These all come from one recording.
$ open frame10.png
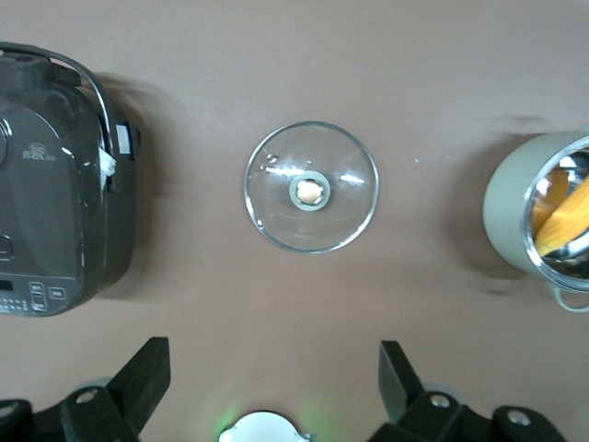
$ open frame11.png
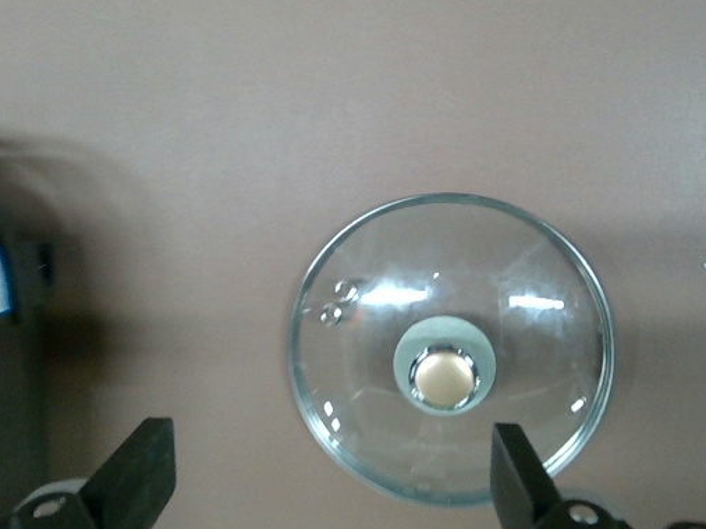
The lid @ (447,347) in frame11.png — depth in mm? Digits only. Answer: 354
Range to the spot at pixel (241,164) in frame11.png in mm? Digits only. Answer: 414
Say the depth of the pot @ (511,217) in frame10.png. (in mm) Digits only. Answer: 541
